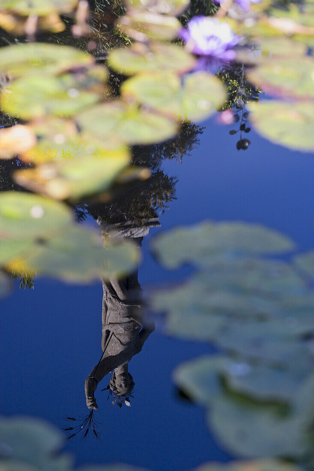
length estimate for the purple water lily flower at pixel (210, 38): 0.4 ft
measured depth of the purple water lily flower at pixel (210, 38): 4.5 ft
